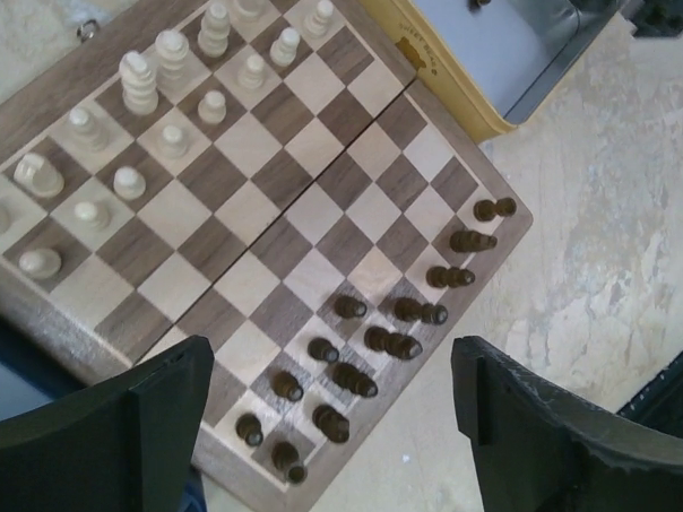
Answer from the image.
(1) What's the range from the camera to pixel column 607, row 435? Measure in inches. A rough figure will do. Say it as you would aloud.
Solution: three inches
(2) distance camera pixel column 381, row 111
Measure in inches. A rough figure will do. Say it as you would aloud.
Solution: thirteen inches
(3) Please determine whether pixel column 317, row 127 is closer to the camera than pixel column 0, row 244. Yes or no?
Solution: no
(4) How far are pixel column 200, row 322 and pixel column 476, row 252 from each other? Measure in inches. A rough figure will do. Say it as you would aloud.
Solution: eight inches
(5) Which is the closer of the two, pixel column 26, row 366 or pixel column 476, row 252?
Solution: pixel column 26, row 366
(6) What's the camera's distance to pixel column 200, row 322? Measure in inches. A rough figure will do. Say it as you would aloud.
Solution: eleven inches
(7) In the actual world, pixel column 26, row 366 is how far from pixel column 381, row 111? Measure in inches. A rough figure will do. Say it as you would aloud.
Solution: ten inches
